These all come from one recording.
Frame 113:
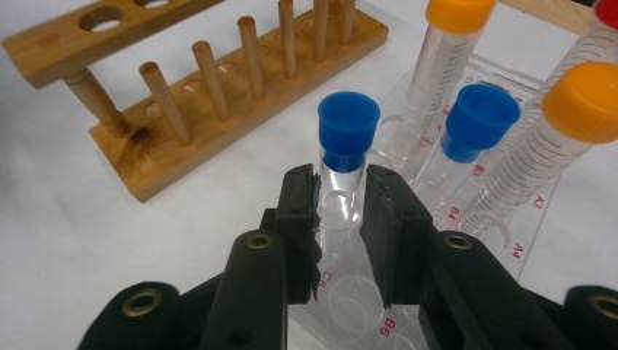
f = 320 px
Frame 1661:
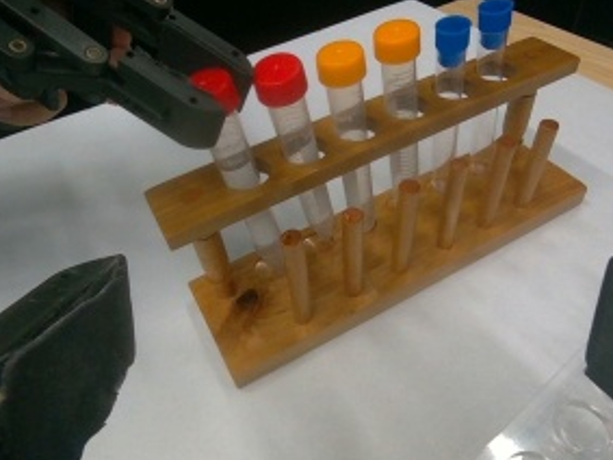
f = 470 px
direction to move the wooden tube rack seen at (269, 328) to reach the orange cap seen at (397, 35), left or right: right
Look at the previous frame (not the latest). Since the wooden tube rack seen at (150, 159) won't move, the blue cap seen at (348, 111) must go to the left in the image to meet it.
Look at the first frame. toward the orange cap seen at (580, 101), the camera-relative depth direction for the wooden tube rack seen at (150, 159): closer
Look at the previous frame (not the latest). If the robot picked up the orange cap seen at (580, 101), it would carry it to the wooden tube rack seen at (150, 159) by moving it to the left in the frame.
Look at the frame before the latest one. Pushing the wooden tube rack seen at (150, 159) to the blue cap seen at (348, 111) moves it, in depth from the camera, closer
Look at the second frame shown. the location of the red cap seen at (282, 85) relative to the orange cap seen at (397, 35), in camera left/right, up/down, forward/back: 48 mm to the left, 31 mm down and 26 mm back
